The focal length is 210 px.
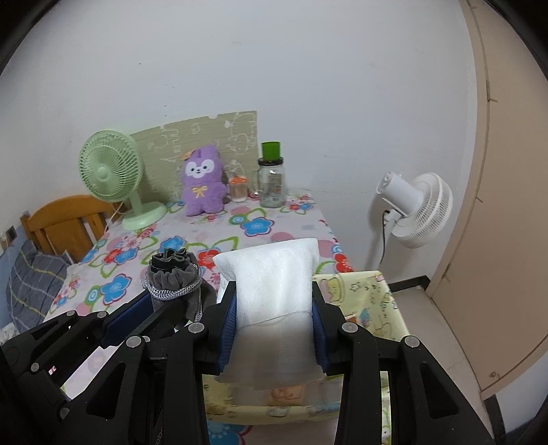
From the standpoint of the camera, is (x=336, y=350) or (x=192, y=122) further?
(x=192, y=122)

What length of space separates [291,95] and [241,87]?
15.9cm

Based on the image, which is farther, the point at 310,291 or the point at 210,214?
the point at 210,214

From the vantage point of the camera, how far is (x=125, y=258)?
17.31 inches

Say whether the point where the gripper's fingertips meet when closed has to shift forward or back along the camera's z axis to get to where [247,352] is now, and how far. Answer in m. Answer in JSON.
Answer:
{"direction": "back", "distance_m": 0.038}

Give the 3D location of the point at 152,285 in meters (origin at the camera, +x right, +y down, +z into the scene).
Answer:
(-0.079, 0.034, 0.121)

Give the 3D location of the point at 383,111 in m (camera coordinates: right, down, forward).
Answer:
(0.399, -0.445, 0.590)

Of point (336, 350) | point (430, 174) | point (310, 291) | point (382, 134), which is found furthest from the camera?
point (382, 134)

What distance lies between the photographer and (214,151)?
0.62m

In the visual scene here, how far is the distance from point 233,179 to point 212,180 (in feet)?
0.21

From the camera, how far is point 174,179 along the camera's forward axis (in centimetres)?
67.8

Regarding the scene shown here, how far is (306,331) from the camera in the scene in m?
0.09

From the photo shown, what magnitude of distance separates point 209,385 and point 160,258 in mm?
113

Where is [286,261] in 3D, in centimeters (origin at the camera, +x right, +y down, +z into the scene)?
(0.7, 1.4, 11.1)

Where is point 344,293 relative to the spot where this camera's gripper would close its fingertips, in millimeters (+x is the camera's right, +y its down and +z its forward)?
(89, 37, 117)

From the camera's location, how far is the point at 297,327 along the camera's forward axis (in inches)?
3.66

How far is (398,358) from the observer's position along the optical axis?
0.06m

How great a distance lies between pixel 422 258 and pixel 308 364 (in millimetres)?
1269

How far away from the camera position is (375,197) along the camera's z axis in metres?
0.78

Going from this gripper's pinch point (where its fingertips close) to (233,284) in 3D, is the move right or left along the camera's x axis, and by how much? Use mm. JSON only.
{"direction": "left", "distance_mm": 23}

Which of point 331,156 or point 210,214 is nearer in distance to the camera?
point 210,214

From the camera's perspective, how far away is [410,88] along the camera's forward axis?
1.733 ft

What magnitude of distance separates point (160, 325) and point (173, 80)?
2.359 feet

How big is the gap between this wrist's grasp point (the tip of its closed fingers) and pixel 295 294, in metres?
0.03

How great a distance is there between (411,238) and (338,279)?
1.698 feet

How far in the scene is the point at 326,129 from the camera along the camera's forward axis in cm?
62.9

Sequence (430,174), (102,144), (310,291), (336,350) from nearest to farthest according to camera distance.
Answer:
(336,350) < (310,291) < (102,144) < (430,174)
